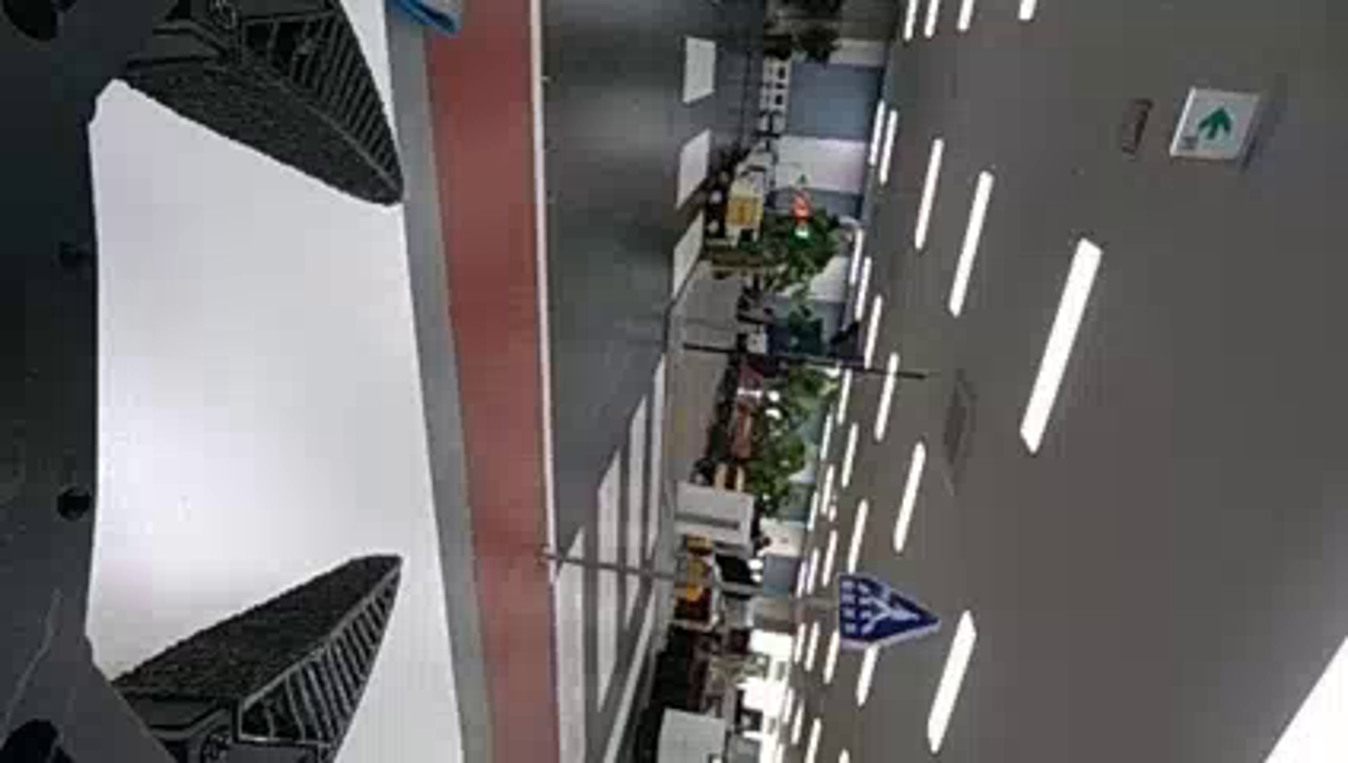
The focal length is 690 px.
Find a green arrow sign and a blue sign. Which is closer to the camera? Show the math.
Green arrow sign: at (1216, 125), depth ≈ 245.5 cm
Blue sign: at (882, 618), depth ≈ 328.1 cm
Depths: 245.5 < 328.1
Answer: green arrow sign
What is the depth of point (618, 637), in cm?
608.2
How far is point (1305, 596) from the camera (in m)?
2.07
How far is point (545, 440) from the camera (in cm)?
358.0
